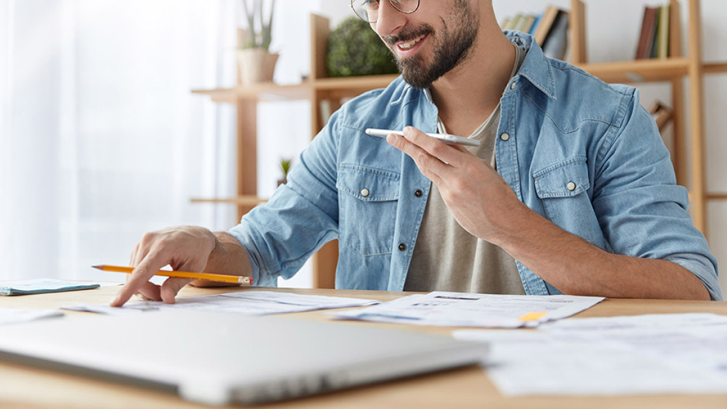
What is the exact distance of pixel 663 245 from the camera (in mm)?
1013

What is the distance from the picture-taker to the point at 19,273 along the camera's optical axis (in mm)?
2263

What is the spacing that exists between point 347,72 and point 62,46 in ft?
3.42

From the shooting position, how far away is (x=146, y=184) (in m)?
2.79

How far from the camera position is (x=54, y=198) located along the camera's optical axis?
2400mm

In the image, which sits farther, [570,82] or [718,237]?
[718,237]

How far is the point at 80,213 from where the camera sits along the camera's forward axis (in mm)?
2521

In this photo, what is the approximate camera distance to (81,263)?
8.24ft

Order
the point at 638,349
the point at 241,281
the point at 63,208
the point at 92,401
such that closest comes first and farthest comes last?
the point at 92,401 → the point at 638,349 → the point at 241,281 → the point at 63,208

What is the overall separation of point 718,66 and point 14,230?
2.44 meters

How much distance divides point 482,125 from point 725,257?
1631 millimetres

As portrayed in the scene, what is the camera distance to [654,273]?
3.04 feet

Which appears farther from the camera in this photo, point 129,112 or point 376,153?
point 129,112

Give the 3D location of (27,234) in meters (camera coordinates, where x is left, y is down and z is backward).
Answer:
(1.14, 0.10, -2.31)

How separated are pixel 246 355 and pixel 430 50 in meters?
1.04

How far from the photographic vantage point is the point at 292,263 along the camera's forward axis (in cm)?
132

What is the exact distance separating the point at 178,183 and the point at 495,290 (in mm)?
2012

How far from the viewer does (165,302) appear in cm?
86

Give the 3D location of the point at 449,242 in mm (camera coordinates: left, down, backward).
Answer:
(-163, 72, -1293)

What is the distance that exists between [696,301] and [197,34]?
264 cm

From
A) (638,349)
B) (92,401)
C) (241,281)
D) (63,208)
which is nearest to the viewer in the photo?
(92,401)

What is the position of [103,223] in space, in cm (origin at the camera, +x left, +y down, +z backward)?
(99, 7, -260)

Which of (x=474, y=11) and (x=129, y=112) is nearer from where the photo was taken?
(x=474, y=11)
